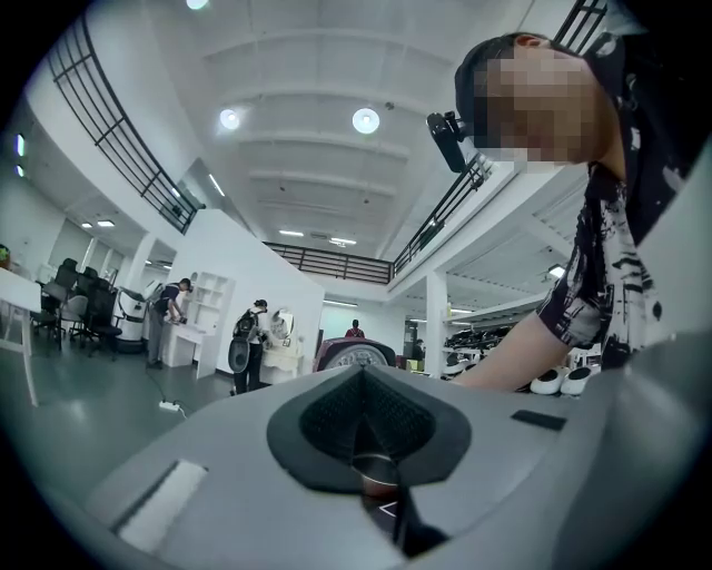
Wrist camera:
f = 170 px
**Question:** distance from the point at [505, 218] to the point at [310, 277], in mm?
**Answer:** My estimate is 4512 mm.

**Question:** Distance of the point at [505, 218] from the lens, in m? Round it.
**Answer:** Approximately 1.25 m.

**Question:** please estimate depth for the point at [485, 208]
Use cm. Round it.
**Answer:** The depth is 150 cm.

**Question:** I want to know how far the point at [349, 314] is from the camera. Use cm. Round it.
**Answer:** Roughly 546 cm.

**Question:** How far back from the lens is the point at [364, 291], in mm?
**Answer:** Roughly 4905 mm from the viewpoint.

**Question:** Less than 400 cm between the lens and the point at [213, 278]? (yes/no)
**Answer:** yes

